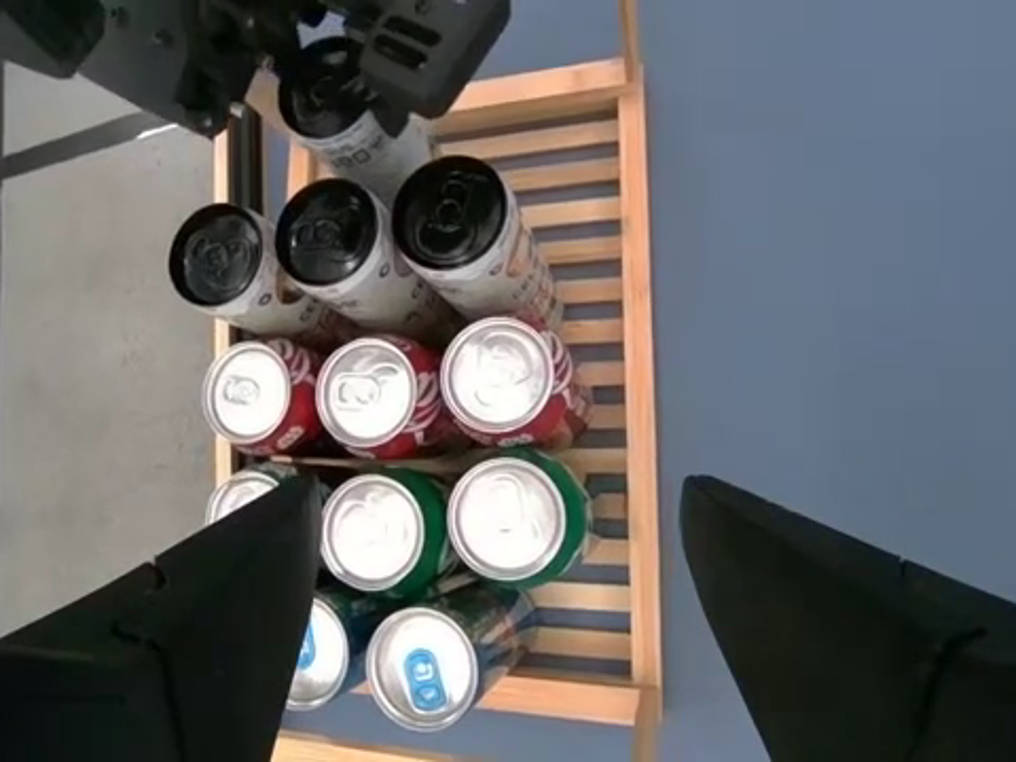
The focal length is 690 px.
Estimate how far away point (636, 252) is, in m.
0.413
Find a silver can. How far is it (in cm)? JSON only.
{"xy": [454, 642], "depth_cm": 28.8}
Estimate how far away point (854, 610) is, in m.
0.068
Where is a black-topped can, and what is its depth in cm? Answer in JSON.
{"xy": [327, 102], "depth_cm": 31.8}
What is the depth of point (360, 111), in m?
0.313
